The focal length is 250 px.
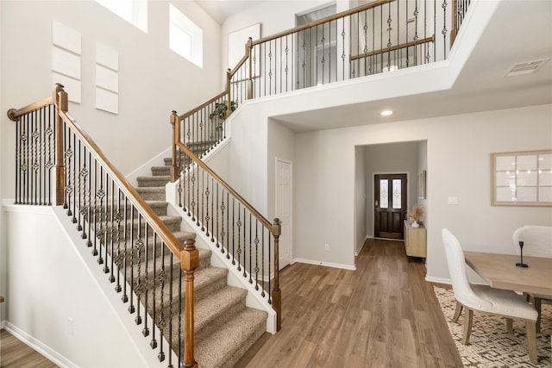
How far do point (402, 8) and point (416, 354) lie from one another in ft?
23.2

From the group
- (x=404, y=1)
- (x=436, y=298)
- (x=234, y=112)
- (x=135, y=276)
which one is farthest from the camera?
(x=404, y=1)

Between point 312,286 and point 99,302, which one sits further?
point 312,286

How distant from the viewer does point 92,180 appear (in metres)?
3.57

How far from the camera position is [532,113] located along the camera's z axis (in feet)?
11.9

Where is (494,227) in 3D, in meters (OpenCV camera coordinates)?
(3.28, 0.65, 3.81)

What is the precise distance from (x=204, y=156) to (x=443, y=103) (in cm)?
352

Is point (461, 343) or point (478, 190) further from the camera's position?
point (478, 190)

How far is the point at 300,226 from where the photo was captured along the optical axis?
523 centimetres

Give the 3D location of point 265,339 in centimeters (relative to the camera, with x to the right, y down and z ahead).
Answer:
(-11, 155, 254)

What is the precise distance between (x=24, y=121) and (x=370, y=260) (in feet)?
19.2

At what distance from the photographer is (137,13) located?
442 centimetres

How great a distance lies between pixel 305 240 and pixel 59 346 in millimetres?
3876

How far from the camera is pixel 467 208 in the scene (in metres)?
3.97

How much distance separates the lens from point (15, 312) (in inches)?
102

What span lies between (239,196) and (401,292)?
2.76 metres

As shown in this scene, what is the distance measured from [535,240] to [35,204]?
5564 mm

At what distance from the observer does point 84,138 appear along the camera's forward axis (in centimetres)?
210

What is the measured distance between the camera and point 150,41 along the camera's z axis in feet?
14.7

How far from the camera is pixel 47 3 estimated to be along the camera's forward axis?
3.13 metres

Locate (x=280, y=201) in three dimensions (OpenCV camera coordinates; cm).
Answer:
(9, 32, 469)

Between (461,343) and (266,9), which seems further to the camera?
(266,9)

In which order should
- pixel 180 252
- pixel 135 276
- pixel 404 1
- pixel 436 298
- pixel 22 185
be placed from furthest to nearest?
pixel 404 1 → pixel 436 298 → pixel 22 185 → pixel 135 276 → pixel 180 252
